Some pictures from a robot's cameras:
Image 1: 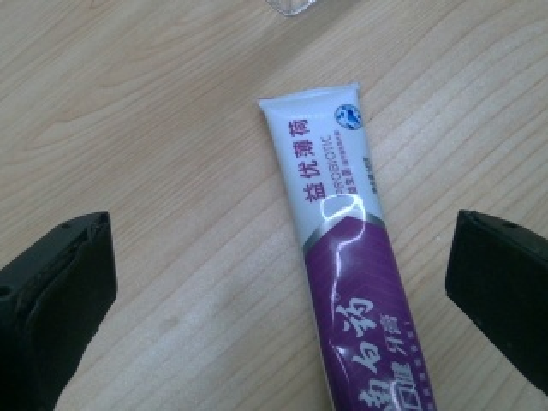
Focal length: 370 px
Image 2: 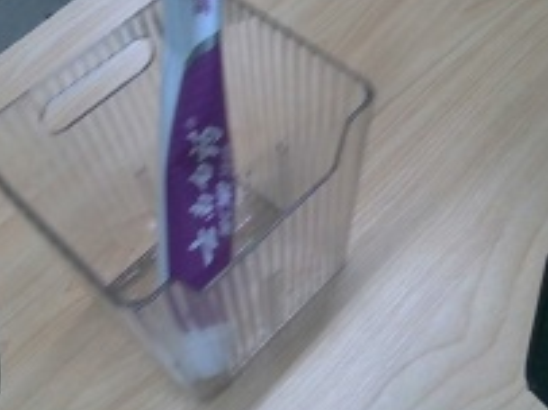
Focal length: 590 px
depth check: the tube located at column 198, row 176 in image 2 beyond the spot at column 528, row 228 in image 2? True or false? False.
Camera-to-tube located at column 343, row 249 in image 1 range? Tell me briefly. Looks like 139 mm.
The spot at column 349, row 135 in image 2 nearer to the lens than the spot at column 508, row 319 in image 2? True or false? True.
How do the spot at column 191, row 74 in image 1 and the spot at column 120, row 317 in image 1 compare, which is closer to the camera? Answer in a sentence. Pretty sure it's the spot at column 120, row 317 in image 1.
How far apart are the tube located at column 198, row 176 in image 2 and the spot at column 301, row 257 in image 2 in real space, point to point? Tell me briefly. I'd say 50 mm.
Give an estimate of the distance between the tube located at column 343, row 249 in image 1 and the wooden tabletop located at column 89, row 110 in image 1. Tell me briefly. Close to 150 mm.
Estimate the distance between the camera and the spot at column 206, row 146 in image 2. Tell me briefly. About 211 mm from the camera.
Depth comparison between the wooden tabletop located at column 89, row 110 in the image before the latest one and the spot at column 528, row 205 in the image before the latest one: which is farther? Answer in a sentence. The wooden tabletop located at column 89, row 110 in the image before the latest one is further away.
